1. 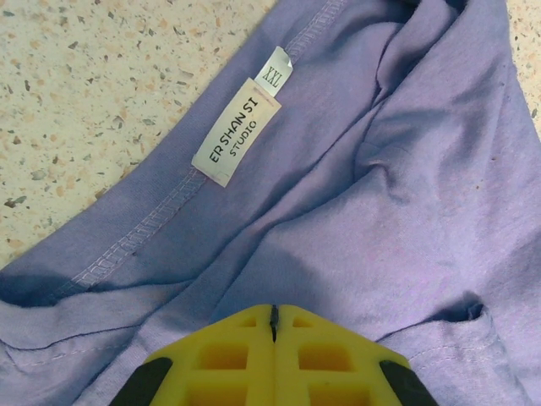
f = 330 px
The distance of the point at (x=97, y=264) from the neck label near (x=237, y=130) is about 2.8 inches.
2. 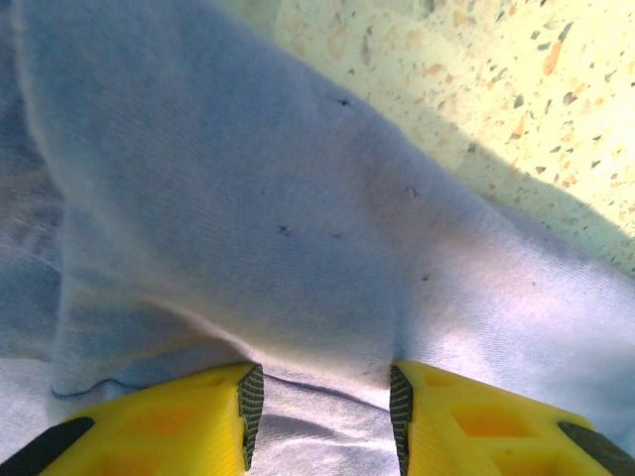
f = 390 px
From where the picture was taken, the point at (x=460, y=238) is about 3.4 inches away.
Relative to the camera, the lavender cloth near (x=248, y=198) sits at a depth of 2.7 inches.
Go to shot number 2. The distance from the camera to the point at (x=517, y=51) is 2.9 inches.
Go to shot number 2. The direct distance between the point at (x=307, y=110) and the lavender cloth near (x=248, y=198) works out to 0.7 inches.
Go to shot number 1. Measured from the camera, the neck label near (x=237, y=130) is 5.1 inches away.
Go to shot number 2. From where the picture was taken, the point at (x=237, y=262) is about 2.8 inches away.
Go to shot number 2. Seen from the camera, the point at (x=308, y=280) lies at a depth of 3.1 inches.
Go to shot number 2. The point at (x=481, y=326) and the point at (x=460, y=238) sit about 1.3 inches from each other.
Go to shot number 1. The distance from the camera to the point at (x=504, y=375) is 6.3 inches.
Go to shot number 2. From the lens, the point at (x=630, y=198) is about 4.1 inches away.
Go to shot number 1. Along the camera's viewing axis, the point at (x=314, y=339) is 2.8 inches out.
